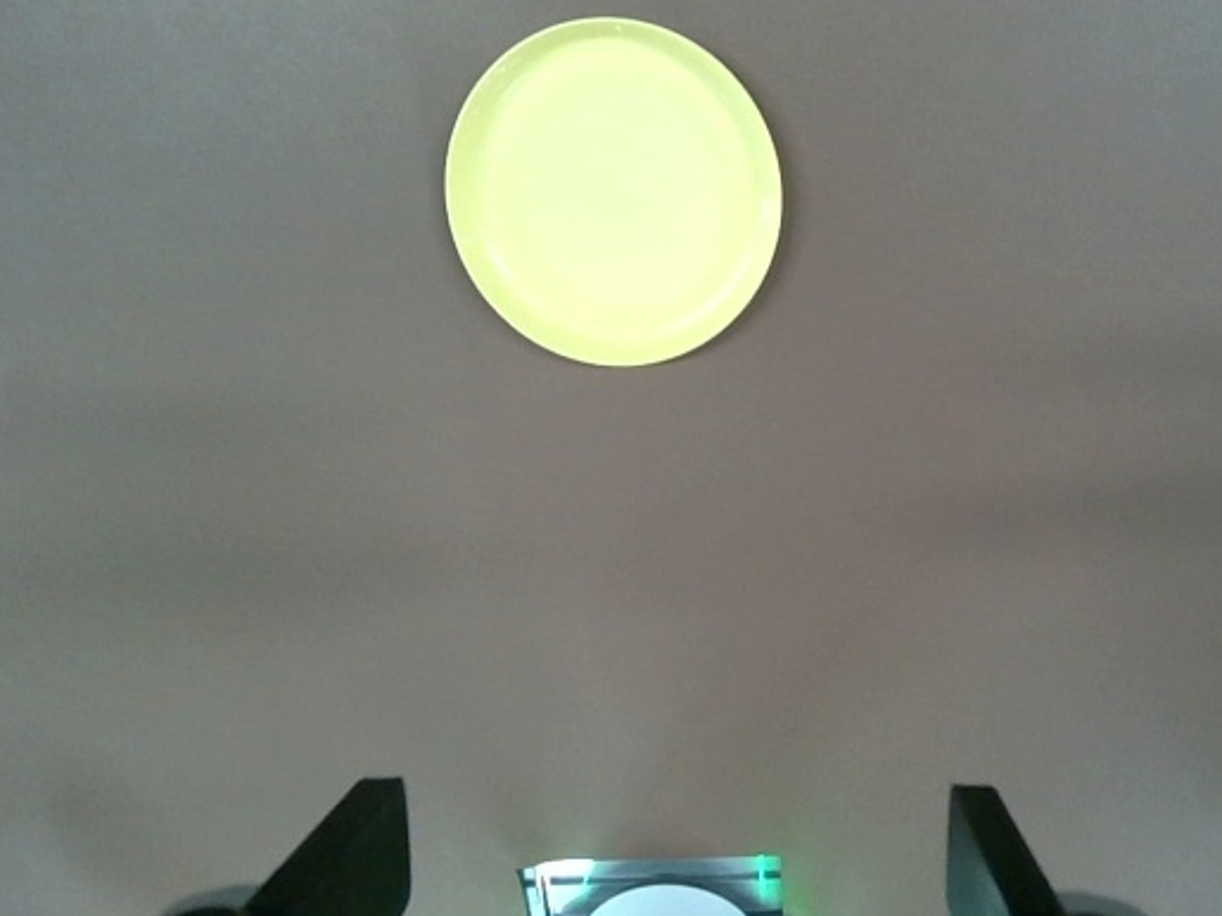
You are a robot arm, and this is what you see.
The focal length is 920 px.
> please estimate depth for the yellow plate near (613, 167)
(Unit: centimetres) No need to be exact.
approximately 51 cm
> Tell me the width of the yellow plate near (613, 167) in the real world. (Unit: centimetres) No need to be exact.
approximately 19 cm
